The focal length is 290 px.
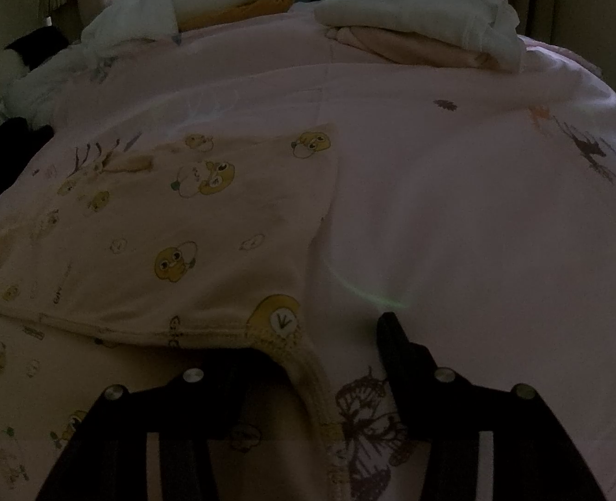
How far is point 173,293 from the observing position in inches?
4.72

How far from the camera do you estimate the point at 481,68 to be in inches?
9.84

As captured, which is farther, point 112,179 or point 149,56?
point 149,56

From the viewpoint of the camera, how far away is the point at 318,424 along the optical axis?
80mm

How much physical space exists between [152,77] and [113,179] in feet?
1.069

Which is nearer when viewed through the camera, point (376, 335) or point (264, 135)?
point (376, 335)

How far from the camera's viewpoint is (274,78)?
11.02 inches

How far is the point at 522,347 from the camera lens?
0.090 m

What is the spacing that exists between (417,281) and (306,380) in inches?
2.54

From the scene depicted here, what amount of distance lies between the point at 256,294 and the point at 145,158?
198 millimetres

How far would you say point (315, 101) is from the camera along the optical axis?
0.247 meters

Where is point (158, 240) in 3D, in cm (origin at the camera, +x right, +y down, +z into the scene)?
(-8.6, -0.6, 14.7)

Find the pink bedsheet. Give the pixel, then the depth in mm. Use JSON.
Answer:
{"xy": [459, 207], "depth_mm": 143}

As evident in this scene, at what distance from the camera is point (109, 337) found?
10.5cm

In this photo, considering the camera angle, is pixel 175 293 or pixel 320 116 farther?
pixel 320 116

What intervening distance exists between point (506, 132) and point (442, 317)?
0.200 metres

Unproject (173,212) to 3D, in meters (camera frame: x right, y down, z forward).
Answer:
(-0.084, -0.023, 0.163)

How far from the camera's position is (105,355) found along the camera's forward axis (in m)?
0.105
